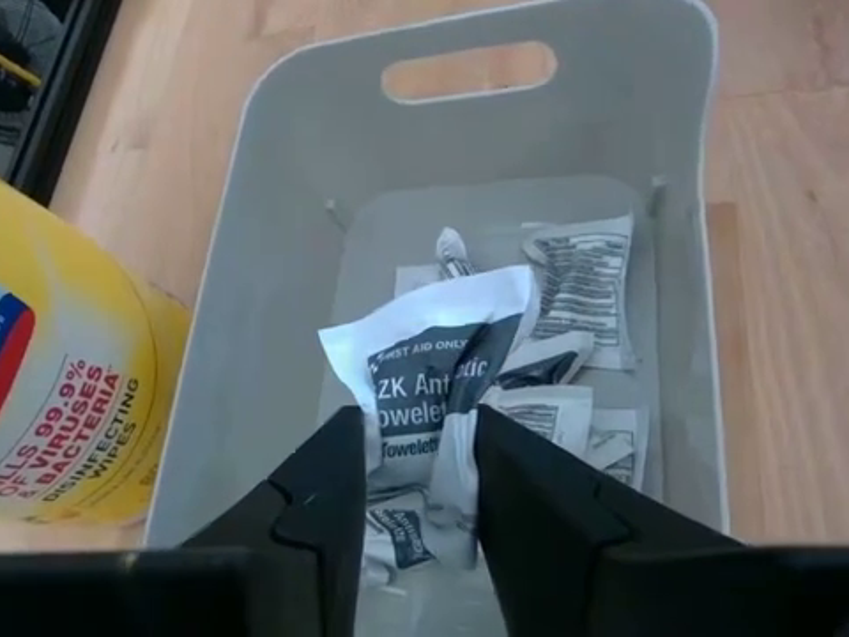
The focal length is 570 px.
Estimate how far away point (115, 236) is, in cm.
31.0
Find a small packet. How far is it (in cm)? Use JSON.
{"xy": [547, 361], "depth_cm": 19.9}
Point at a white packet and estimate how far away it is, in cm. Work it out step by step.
Pixel: (621, 425)
Edges: (589, 445), (645, 450)
Size in the image = √((645 − 589)² + (450 − 445)²) = 56 px
Actual size ≈ 1.7 cm
Depth = focal length × actual size / size in the image = 570 × 1.7 / 56 = 17.3 cm
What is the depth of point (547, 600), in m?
0.071
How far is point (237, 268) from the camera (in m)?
0.182
